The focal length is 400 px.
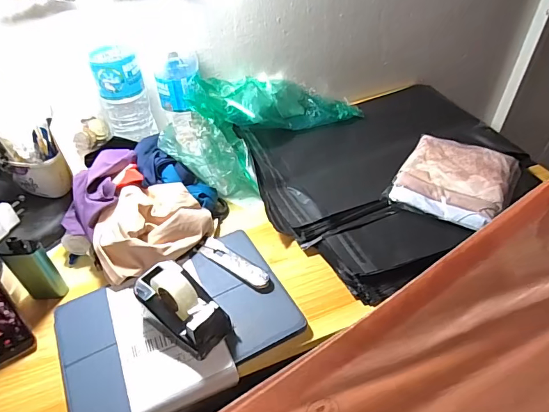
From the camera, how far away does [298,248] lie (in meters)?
0.511

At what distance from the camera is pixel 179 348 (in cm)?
40.5

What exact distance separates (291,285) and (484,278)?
0.275 meters

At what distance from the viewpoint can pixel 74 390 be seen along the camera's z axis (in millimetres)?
377

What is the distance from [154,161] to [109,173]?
0.059 metres

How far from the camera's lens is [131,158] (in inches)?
20.37

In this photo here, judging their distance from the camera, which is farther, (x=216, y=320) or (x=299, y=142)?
(x=299, y=142)

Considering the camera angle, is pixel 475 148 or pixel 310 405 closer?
pixel 310 405

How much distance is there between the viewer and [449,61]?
0.796 m

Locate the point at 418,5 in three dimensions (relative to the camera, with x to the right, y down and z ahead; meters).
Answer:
(0.237, -0.331, 0.682)

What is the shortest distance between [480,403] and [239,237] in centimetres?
32.5

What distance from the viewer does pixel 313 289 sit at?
46.8 cm

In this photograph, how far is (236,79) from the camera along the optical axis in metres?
0.626

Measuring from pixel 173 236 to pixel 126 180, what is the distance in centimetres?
8.9

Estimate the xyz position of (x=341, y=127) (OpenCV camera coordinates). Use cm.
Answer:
(11.3, -13.3, 69.3)

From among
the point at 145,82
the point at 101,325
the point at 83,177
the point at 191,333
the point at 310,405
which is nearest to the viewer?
the point at 310,405

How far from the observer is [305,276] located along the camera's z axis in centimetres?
48.2

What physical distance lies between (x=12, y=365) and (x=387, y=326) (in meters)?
0.400

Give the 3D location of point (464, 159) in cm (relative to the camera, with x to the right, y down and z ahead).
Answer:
(25.7, -6.4, 56.2)

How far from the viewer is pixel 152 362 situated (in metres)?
0.394

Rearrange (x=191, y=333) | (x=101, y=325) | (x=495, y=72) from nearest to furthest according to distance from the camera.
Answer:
(x=191, y=333) < (x=101, y=325) < (x=495, y=72)

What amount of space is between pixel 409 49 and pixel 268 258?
481mm
